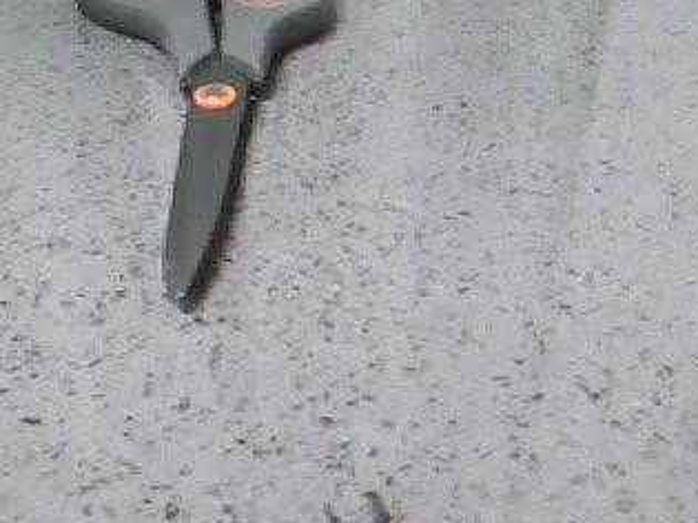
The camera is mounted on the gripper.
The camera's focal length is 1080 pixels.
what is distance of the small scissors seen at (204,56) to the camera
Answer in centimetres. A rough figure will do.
31cm
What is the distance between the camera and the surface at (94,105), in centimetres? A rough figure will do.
30cm
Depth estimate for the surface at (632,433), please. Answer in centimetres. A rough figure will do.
20cm
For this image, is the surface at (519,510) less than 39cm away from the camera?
yes
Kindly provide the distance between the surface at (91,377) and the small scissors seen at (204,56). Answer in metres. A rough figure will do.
0.13m
